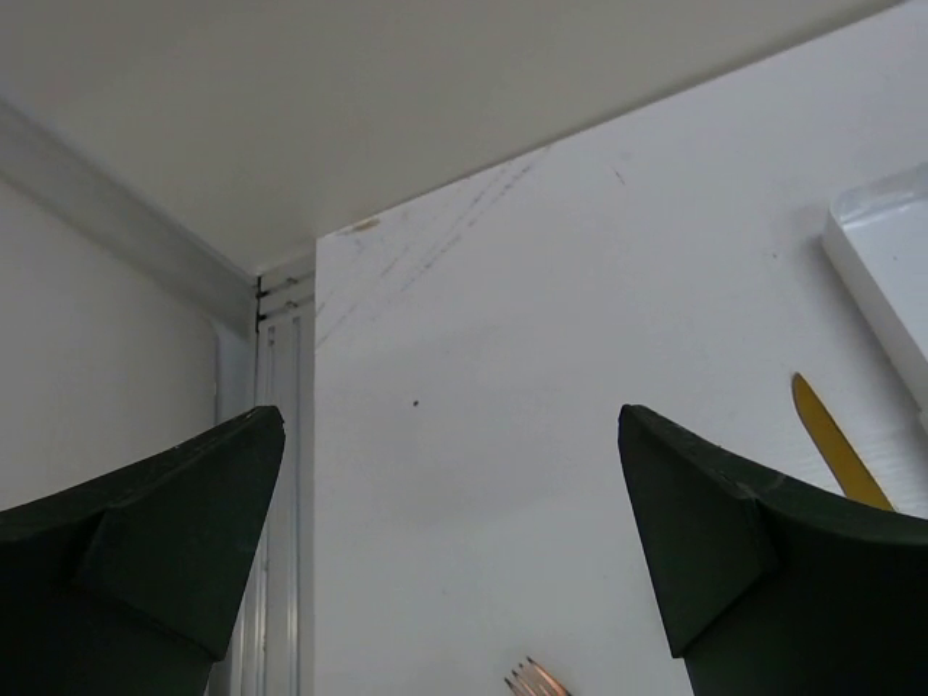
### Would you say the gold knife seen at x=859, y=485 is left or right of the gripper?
Right.

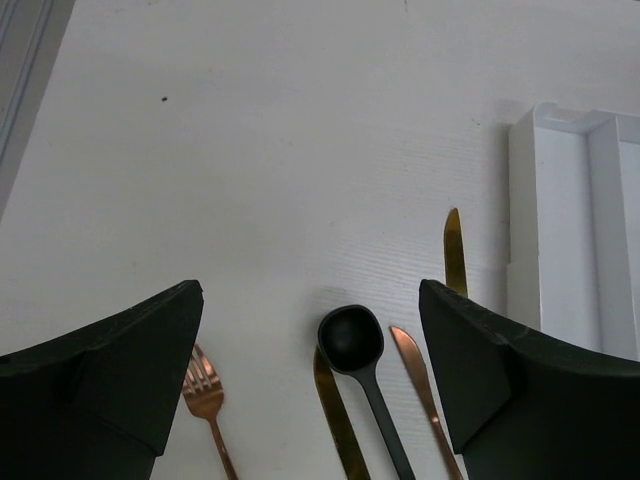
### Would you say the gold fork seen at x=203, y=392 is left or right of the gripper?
Left.

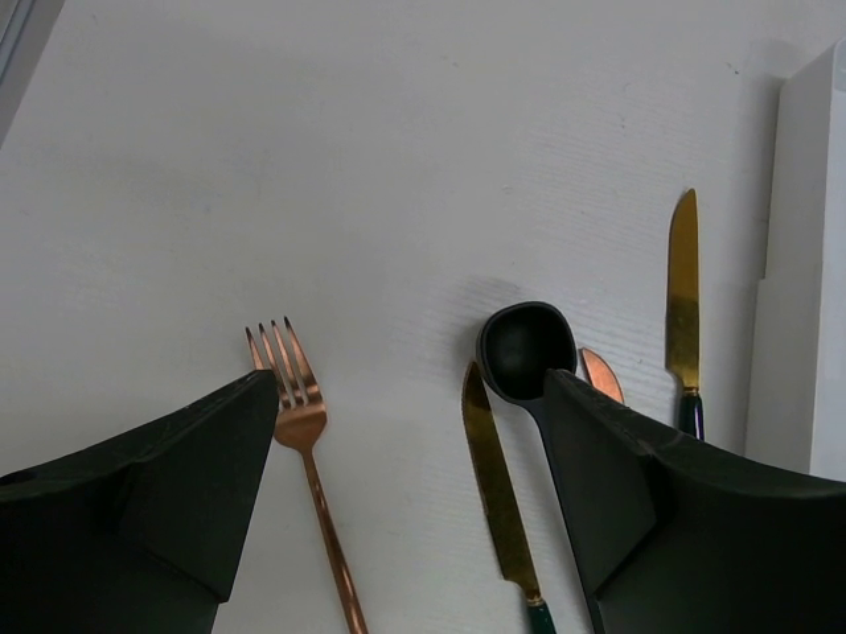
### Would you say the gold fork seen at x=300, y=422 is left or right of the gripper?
Left.

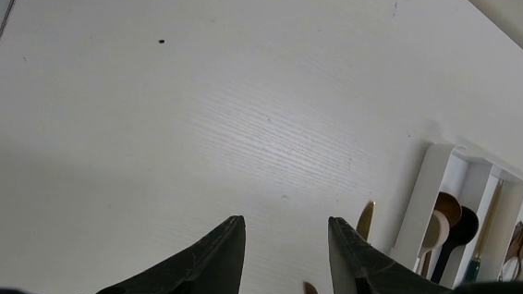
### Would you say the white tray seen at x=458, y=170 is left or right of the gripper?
Right.

